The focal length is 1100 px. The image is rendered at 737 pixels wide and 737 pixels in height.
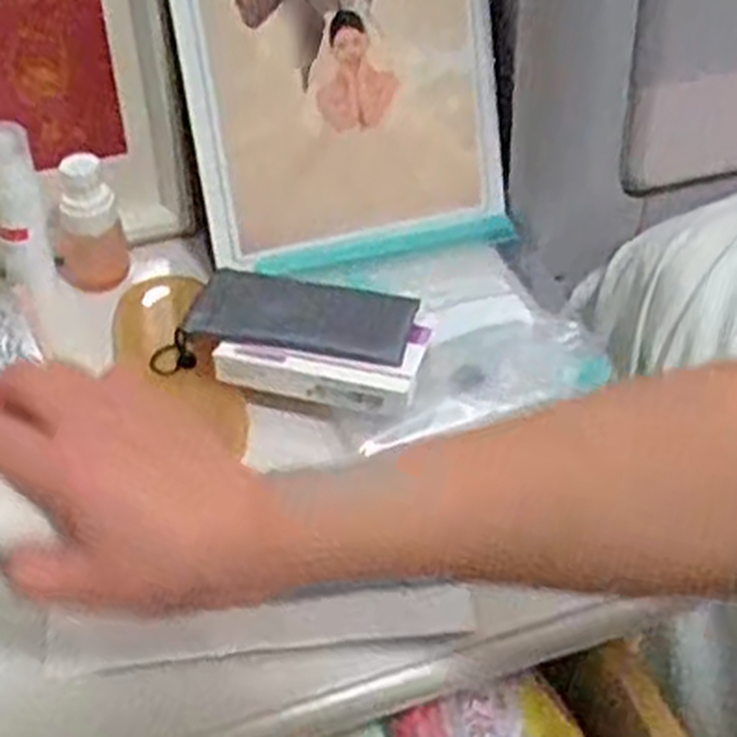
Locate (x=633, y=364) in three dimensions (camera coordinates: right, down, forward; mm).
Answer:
(152, -2, 639)

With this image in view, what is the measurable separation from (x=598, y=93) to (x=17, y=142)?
0.34 metres

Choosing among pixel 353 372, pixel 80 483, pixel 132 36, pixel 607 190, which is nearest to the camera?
pixel 80 483

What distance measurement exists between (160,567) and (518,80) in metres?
0.43

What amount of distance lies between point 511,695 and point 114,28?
429 mm

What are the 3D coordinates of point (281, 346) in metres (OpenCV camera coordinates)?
(-0.045, -0.011, 0.569)

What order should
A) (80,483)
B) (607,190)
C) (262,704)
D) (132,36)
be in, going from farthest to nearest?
(607,190)
(132,36)
(262,704)
(80,483)

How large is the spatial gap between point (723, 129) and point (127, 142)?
0.37 meters

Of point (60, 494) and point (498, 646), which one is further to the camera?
point (498, 646)

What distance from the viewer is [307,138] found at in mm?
659

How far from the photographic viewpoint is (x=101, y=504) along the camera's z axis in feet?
1.31

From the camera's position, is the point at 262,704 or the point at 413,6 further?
the point at 413,6

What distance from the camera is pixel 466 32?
0.66m

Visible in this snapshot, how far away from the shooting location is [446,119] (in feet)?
2.21

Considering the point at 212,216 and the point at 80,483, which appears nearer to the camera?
the point at 80,483

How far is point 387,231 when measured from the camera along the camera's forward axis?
2.238 ft

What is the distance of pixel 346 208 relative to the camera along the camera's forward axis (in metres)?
0.69

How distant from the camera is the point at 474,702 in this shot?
0.55 metres

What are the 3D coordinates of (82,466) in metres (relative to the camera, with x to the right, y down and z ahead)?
(-0.106, 0.037, 0.404)

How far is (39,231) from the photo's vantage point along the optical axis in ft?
2.07

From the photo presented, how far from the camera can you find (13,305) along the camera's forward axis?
62.1cm

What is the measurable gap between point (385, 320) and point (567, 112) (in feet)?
0.70

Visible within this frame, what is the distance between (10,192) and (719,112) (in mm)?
430
